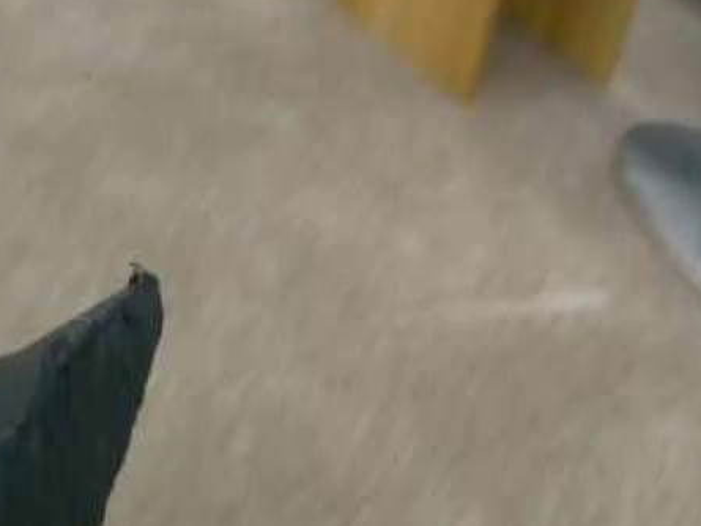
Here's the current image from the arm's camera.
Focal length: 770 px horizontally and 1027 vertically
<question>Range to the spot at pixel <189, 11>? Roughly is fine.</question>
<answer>It's 0.80 m away.</answer>
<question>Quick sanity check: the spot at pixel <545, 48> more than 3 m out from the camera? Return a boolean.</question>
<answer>false</answer>
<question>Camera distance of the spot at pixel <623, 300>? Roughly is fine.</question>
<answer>The depth is 0.63 m.</answer>
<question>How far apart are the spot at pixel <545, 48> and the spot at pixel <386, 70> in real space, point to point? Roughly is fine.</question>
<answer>~0.36 m</answer>
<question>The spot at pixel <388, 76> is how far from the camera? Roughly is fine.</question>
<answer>About 0.83 m.</answer>
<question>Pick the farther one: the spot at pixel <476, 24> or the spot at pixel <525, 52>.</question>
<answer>The spot at pixel <525, 52>, I'd say.</answer>
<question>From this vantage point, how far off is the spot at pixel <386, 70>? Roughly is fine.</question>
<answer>Around 0.84 m.</answer>
